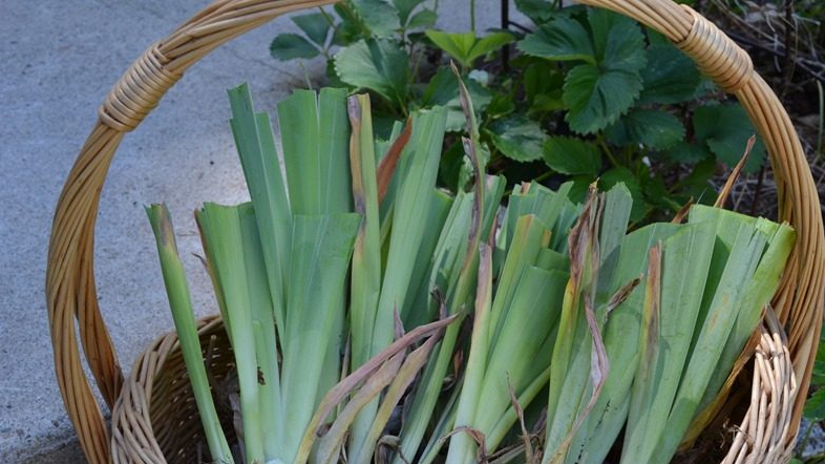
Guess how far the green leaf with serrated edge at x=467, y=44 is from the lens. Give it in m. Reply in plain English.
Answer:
The depth is 1.24 m.
